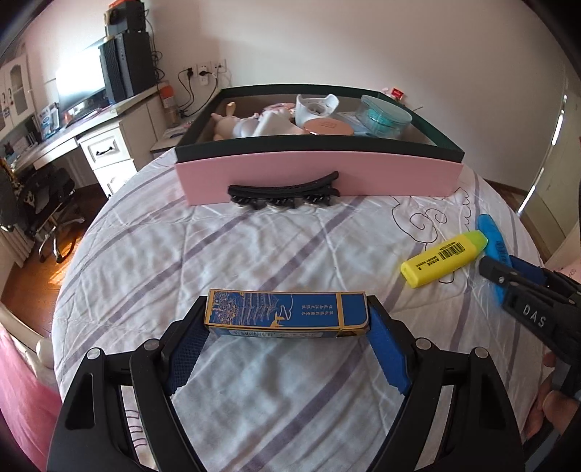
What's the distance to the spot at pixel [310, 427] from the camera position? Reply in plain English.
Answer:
The range from the camera to the spot at pixel [310, 427] is 8.1 centimetres.
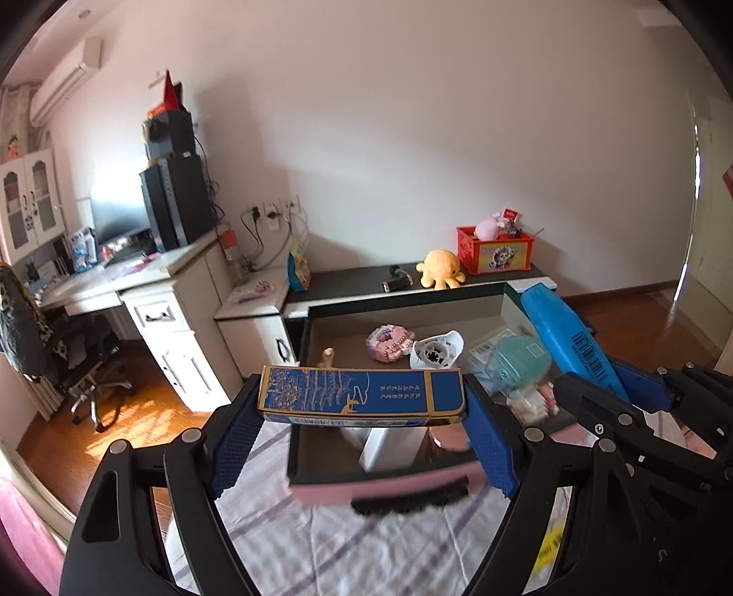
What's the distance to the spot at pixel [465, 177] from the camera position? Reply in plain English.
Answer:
The range from the camera to the spot at pixel [465, 177] is 117.0 centimetres.
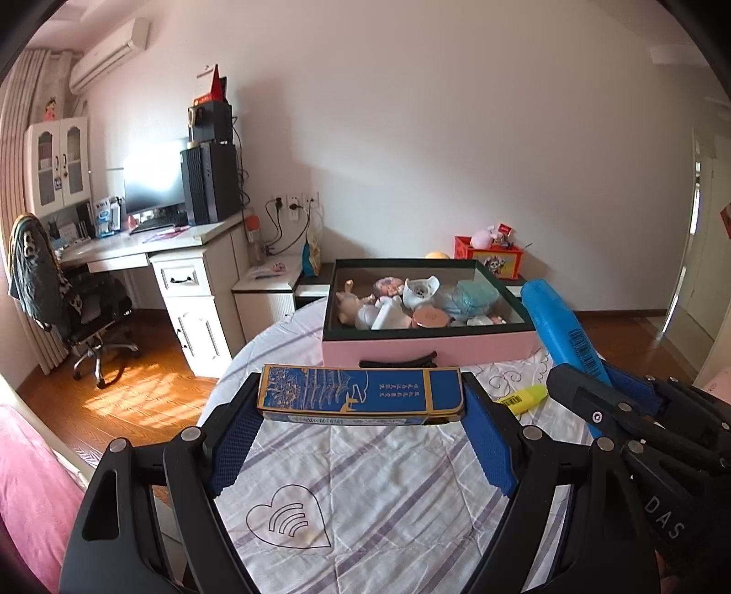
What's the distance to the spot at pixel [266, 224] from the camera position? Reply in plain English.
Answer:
The range from the camera to the spot at pixel [266, 224] is 142.5 centimetres.
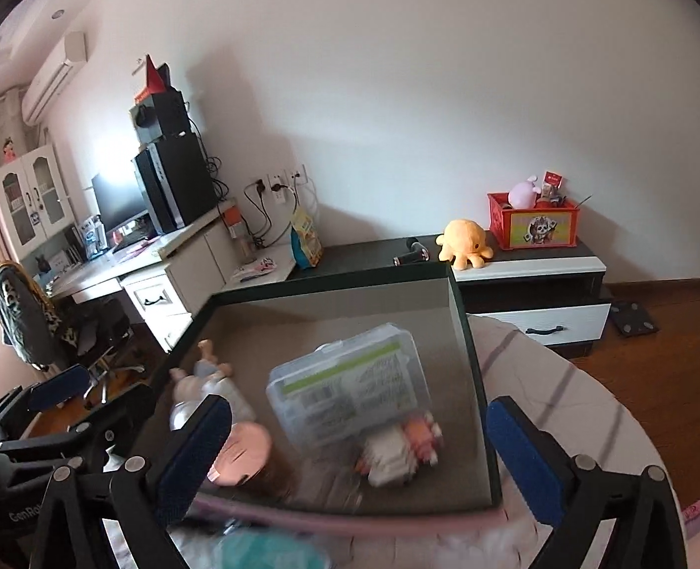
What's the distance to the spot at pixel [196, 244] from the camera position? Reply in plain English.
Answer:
The range from the camera to the spot at pixel [196, 244] is 106.3 centimetres.
